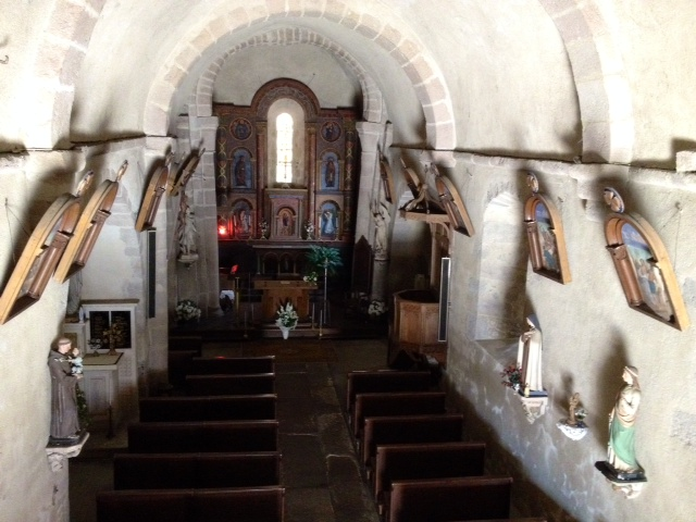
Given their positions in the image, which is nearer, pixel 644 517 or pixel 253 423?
pixel 644 517

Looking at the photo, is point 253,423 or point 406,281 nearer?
point 253,423

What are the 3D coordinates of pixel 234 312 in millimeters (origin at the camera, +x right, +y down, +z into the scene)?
(-2572, 1169, 15859)

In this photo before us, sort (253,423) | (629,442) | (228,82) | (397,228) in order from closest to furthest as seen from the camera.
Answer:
(629,442) → (253,423) → (397,228) → (228,82)

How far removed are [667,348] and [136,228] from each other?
6605 millimetres

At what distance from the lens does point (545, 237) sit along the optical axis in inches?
275

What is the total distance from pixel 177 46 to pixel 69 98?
14.3 feet

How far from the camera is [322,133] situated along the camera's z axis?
18031mm

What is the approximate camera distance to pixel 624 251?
5.30 m

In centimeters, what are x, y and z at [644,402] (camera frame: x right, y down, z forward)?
(233, 111, 550)

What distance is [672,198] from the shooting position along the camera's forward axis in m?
5.09

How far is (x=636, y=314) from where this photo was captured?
5.63 m

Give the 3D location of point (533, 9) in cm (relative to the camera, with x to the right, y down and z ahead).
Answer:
(177, -240, 669)

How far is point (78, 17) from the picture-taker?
5320mm

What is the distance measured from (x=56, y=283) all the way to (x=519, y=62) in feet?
16.9

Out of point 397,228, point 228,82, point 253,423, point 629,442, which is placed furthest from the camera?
point 228,82

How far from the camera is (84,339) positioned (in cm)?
938

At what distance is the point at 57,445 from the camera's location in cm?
593

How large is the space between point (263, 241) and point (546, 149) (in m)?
11.6

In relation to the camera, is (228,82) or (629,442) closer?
(629,442)

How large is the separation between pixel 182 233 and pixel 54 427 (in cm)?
870

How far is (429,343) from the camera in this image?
429 inches

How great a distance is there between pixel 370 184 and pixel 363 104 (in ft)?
6.28
